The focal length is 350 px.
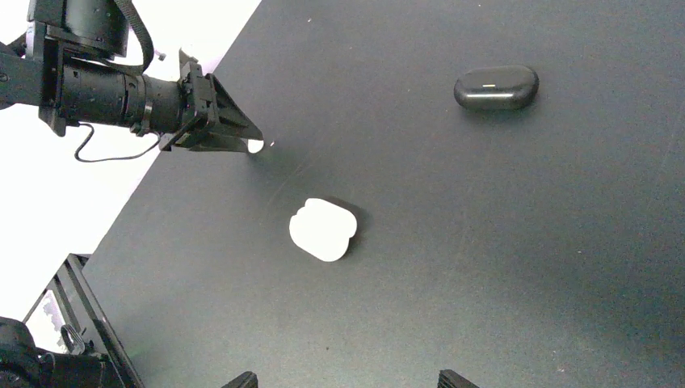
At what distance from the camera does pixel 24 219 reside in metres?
0.56

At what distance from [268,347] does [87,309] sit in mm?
359

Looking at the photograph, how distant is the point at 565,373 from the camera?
0.660ft

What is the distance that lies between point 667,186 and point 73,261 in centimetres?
77.8

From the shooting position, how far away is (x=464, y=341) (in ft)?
0.77

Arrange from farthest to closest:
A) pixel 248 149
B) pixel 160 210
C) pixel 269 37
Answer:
pixel 269 37 > pixel 160 210 > pixel 248 149

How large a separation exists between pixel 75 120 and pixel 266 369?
28.1cm

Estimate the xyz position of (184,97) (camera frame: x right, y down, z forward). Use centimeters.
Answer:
(-16.2, -10.3, 36.7)

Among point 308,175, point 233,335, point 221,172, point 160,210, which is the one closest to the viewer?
point 233,335

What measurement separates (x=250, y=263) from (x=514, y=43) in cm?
33.8

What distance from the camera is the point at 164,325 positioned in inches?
15.95

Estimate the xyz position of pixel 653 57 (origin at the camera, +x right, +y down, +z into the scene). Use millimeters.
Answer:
(229, -100, 252)

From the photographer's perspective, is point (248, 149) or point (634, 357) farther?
point (248, 149)

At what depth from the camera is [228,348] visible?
1.114 ft

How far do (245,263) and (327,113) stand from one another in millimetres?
195

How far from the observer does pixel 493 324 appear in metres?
0.23

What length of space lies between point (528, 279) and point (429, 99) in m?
0.19

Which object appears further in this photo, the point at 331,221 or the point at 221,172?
the point at 221,172

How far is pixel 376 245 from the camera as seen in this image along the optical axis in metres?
0.30

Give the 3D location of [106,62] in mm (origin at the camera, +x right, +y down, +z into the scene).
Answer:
(-211, -121, 315)

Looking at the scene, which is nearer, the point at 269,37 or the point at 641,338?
the point at 641,338

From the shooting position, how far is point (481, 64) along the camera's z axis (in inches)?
12.95

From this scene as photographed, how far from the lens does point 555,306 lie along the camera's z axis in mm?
217
